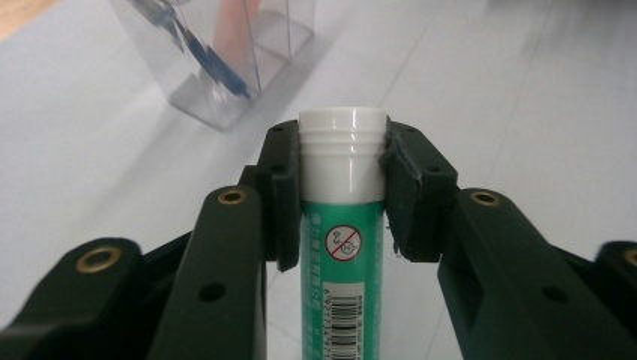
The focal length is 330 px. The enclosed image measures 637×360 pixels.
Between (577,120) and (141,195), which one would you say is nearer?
(141,195)

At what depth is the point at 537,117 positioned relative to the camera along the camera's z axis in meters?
0.246

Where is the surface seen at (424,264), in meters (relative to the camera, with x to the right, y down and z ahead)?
(0.063, 0.050, 0.193)

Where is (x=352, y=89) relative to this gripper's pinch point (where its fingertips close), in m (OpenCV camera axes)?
(0.021, -0.066, 0.145)

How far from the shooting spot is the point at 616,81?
26.4 centimetres

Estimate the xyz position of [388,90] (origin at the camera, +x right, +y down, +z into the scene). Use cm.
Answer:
(5.4, -7.0, 25.3)

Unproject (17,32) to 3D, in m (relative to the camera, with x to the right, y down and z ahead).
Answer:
(-0.255, -0.125, 0.275)

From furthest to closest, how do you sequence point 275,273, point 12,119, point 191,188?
point 12,119 > point 191,188 > point 275,273

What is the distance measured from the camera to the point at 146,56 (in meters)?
0.197

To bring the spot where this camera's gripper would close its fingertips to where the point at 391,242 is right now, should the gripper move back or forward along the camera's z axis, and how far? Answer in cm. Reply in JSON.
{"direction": "forward", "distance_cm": 9.1}

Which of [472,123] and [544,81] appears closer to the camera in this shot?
[472,123]

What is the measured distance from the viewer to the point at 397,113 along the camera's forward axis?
0.243 m

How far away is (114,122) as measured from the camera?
23.5 cm

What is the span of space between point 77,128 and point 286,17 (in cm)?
16.9

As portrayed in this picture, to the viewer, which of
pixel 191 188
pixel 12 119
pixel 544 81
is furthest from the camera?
pixel 544 81

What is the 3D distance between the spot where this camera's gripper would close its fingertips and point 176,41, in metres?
0.120

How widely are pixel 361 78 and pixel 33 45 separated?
271 millimetres

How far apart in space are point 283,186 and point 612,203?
245 mm

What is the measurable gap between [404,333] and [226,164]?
5.96 inches

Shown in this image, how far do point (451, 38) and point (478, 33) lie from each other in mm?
27

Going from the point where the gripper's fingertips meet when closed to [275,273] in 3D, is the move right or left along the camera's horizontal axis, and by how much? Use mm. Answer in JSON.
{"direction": "left", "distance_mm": 30}

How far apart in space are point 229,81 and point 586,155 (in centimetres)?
25.3

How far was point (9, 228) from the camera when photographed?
19.8 cm

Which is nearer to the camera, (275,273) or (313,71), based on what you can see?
(275,273)

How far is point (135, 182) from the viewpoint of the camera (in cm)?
21.4

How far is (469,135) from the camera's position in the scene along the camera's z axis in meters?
0.236

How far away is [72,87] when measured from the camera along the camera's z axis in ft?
0.816
